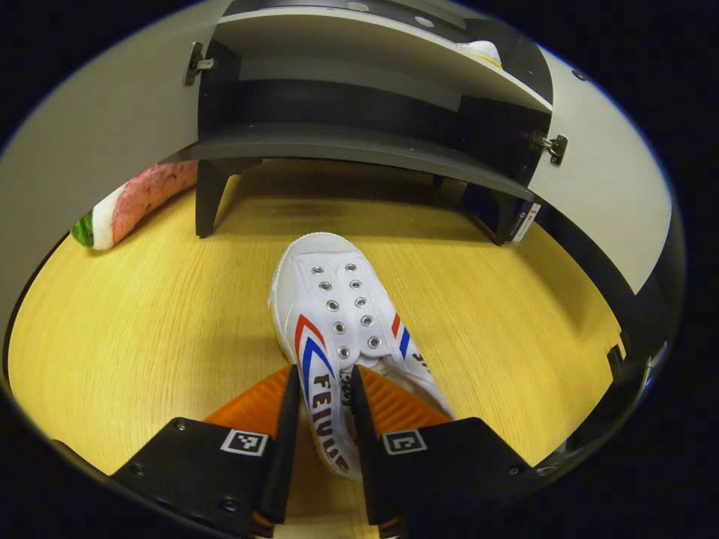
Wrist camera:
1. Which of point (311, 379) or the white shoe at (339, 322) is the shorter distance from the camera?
Point (311, 379).
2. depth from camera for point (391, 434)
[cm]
6.5 cm.
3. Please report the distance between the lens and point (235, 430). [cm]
5.8 cm.
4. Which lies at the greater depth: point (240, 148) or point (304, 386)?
Point (240, 148).
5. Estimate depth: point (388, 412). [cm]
8.8 cm.
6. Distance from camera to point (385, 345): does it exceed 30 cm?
No.
